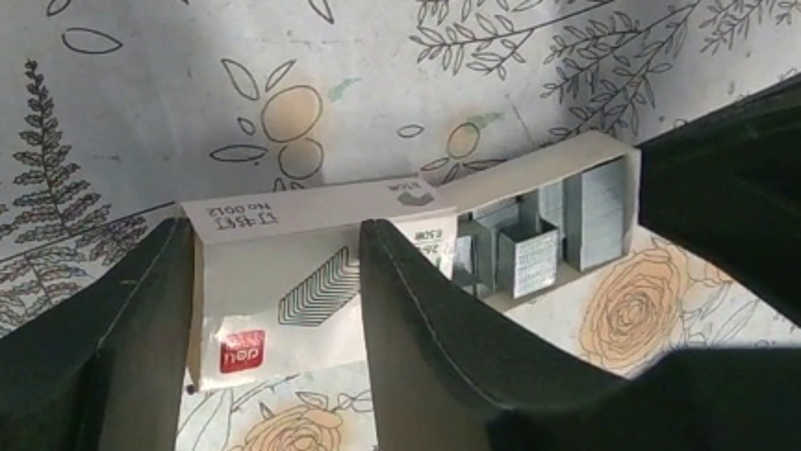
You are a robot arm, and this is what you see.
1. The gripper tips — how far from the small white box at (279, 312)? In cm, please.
Roughly 1.6 centimetres.
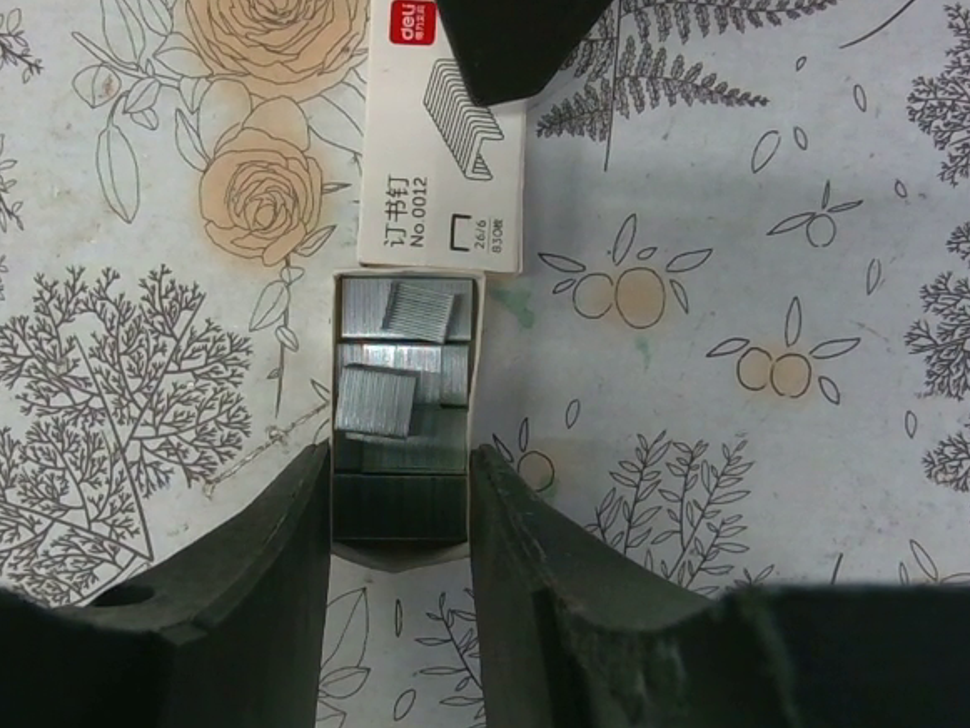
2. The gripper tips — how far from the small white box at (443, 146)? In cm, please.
Roughly 6.3 centimetres.
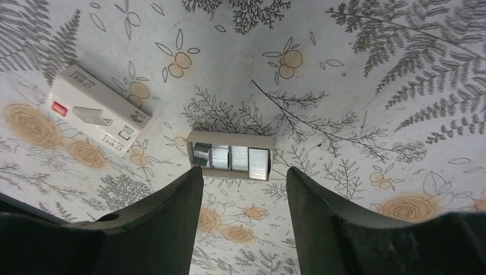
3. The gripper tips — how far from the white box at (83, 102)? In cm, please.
Roughly 10.3 centimetres.
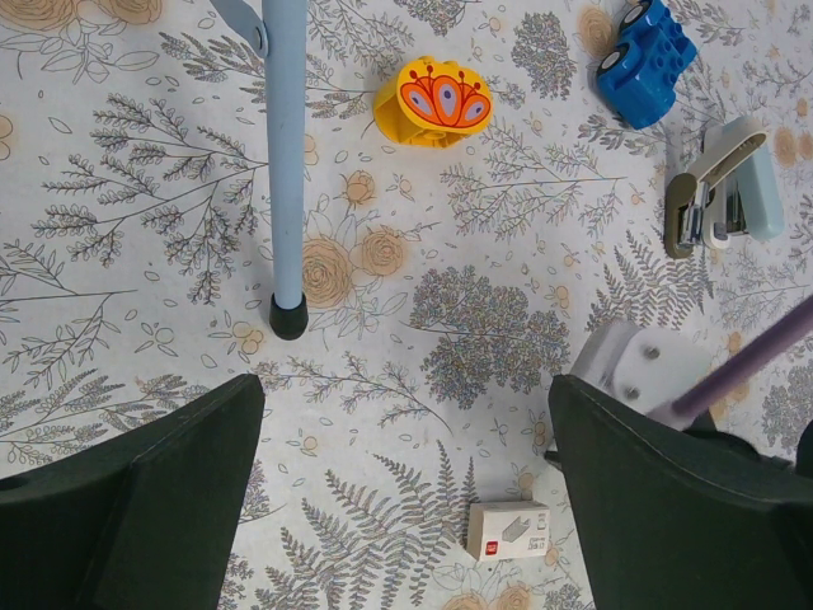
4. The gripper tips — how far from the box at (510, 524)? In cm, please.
Roughly 23.4 centimetres.
